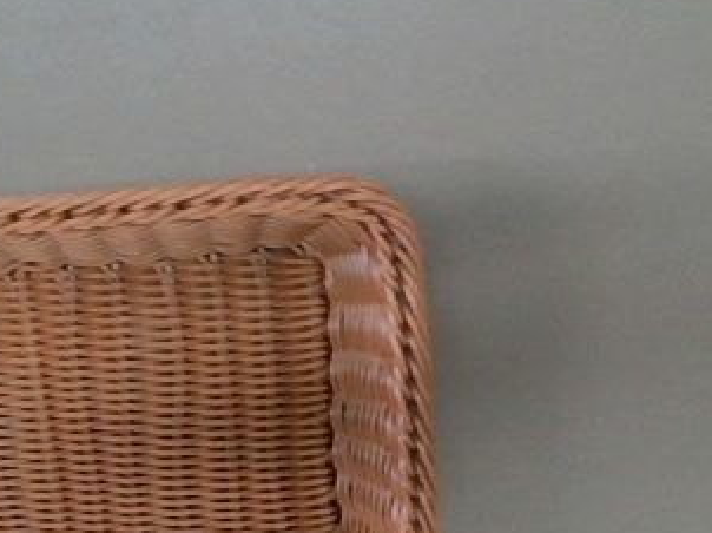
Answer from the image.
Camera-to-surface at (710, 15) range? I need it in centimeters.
41.6
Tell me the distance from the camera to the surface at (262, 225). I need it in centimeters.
36.9
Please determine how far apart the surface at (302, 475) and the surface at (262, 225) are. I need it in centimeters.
12.8
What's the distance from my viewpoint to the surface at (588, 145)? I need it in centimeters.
42.0
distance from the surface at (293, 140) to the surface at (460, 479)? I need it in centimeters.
18.1
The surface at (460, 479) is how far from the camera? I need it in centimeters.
44.4
